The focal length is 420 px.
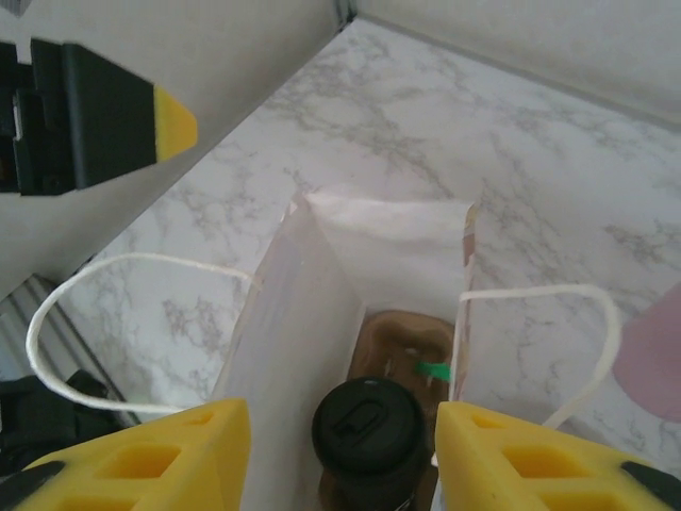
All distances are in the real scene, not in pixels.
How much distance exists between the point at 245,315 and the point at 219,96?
1.953ft

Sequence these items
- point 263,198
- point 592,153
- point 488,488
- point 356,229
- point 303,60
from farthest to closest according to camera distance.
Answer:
point 303,60 > point 263,198 > point 592,153 > point 356,229 > point 488,488

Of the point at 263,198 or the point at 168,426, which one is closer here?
the point at 168,426

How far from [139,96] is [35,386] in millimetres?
363

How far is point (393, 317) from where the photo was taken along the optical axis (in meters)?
0.447

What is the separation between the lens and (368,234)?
1.003 ft

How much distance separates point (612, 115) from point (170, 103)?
0.581m

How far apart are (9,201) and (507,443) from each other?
2.332ft

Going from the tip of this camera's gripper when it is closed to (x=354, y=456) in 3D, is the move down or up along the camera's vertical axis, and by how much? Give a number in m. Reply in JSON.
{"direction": "down", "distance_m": 0.104}

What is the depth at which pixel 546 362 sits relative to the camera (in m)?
0.437

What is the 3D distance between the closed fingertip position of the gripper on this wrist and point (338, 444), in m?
0.229

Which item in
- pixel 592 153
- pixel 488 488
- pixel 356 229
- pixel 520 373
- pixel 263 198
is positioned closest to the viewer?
pixel 488 488

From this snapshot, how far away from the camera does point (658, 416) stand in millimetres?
393

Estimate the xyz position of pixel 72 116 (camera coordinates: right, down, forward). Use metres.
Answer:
(-0.114, -0.060, 0.177)

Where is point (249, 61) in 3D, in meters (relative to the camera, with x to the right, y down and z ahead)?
(-0.160, -0.347, 0.734)

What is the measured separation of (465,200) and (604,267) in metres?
0.178

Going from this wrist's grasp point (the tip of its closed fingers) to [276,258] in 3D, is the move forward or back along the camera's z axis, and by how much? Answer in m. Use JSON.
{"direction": "forward", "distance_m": 0.170}

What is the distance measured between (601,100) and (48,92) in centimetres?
64.2

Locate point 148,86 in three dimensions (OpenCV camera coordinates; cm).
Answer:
(-8.9, -7.9, 19.2)

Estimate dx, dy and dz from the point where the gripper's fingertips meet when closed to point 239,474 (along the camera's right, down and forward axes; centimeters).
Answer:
(-2.1, 0.9, -0.7)

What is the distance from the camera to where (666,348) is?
324 millimetres

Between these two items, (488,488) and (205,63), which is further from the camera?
(205,63)

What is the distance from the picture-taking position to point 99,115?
0.180 meters

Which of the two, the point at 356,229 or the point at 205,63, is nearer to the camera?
the point at 356,229

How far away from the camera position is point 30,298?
639mm

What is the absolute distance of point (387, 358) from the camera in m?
0.444

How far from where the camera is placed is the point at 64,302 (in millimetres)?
622
